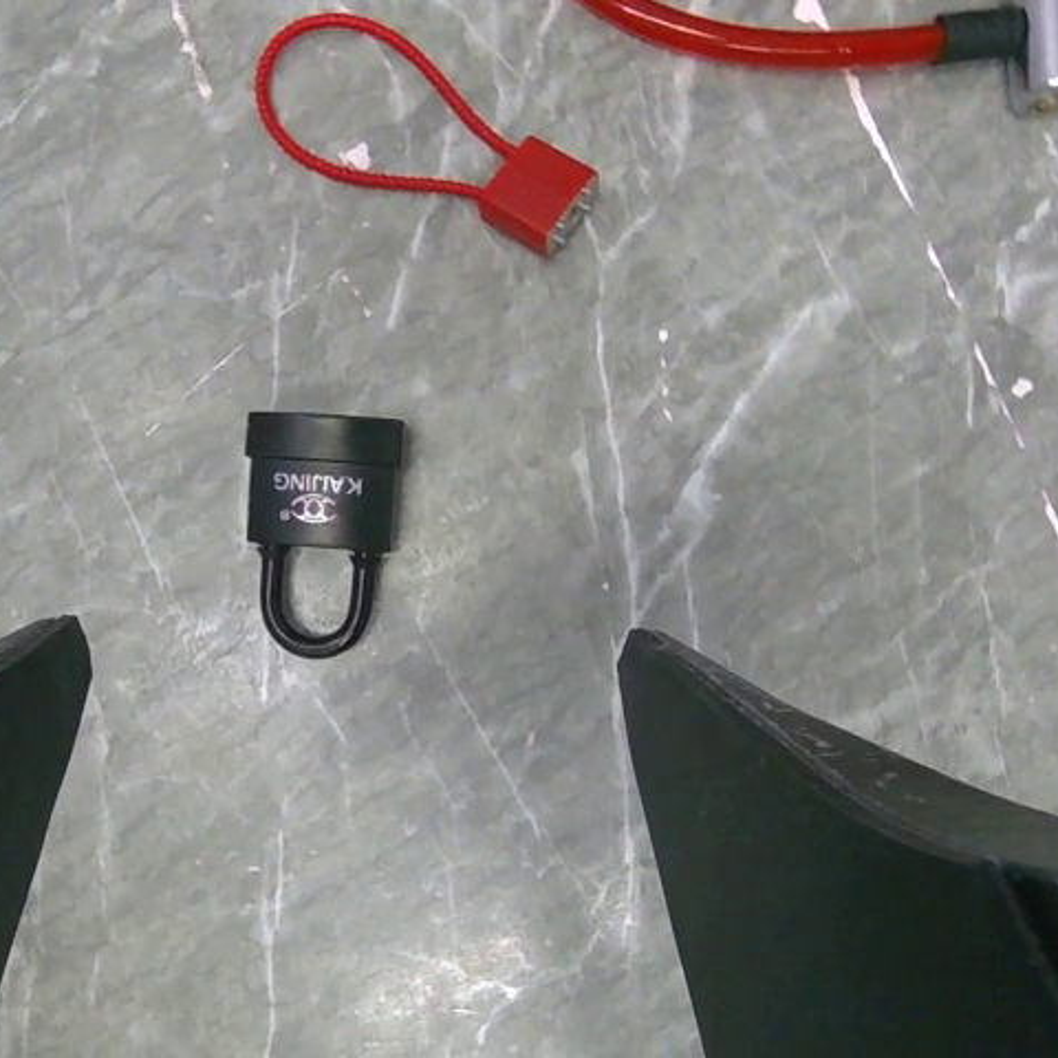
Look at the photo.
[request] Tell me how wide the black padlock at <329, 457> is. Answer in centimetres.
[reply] 5.2
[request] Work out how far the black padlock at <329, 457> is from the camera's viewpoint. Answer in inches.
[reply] 13.2
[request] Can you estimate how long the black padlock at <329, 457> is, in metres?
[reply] 0.088
